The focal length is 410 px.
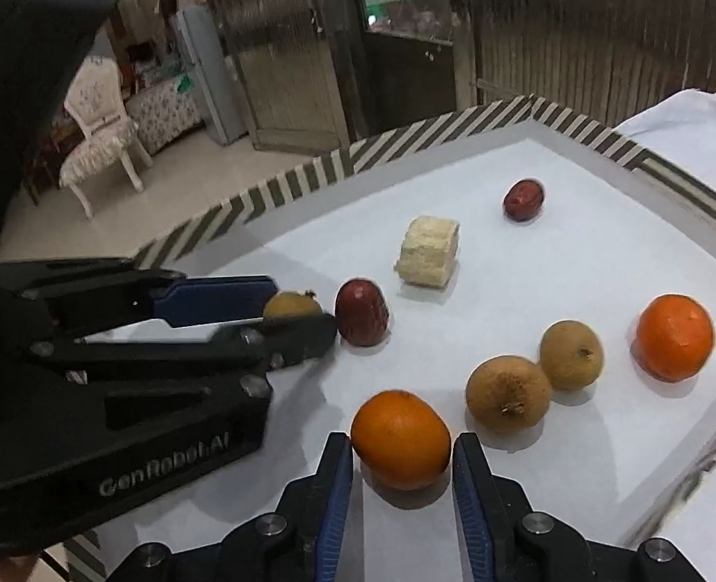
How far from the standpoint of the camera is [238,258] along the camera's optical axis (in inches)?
9.03

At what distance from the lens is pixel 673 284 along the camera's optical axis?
0.157 meters

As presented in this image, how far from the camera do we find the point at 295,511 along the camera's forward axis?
0.264ft

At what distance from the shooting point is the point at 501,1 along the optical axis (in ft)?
2.452

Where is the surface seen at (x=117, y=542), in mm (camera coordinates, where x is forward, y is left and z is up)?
(123, 103, -97)

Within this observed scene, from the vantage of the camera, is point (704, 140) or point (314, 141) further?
point (314, 141)

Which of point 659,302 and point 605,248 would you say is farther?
point 605,248

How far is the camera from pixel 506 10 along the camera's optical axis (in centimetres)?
75.1

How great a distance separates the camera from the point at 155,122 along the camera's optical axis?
8.785 feet

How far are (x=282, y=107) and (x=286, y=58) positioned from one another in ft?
1.017

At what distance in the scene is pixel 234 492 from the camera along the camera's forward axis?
13.3 cm

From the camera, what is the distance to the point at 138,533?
0.125 meters

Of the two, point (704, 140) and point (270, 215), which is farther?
point (704, 140)

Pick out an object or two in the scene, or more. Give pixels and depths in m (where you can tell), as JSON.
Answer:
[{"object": "dark red date", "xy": [363, 312], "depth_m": 0.151}, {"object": "pale cut block", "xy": [427, 251], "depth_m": 0.163}, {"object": "orange", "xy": [401, 438], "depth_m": 0.102}, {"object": "brown pear", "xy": [293, 305]}]

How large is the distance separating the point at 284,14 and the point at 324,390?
1944 mm

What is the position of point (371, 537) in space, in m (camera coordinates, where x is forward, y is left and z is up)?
(0.113, -0.003, -0.078)

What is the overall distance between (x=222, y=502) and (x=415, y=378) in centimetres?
8.8

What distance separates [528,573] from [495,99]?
1.125 meters
